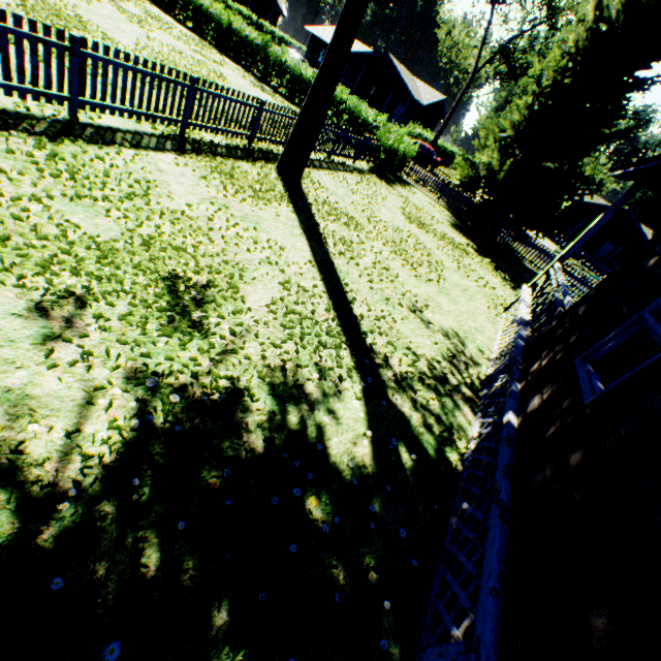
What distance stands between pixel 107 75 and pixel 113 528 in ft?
26.7

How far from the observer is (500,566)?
250cm

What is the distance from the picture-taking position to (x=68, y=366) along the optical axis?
3125mm

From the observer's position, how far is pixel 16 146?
5.08m

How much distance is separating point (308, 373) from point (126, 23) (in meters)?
20.1

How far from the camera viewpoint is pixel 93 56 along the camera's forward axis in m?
6.12

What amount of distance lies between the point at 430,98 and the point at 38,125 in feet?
169

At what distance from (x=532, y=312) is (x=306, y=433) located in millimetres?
6594

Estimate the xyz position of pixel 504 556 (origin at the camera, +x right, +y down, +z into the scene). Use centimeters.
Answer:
(136, 176, 258)

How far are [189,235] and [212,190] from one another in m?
2.17

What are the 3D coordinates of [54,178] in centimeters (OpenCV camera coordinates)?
(-415, -229, 496)

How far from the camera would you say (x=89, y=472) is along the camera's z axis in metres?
2.62

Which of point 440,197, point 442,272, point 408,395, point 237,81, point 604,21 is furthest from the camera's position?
point 440,197

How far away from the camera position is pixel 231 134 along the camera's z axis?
974cm

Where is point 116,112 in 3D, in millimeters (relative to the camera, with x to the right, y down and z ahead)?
(-4569, -4658, 7047)

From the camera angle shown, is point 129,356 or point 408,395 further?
point 408,395

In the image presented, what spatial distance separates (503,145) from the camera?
17734 mm

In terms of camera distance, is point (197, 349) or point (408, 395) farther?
point (408, 395)

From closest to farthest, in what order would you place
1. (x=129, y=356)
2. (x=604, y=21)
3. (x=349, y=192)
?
1. (x=129, y=356)
2. (x=349, y=192)
3. (x=604, y=21)

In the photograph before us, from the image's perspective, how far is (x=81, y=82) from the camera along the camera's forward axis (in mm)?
6262

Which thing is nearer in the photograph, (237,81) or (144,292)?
(144,292)

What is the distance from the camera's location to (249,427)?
356cm

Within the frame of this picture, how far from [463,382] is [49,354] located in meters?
6.18
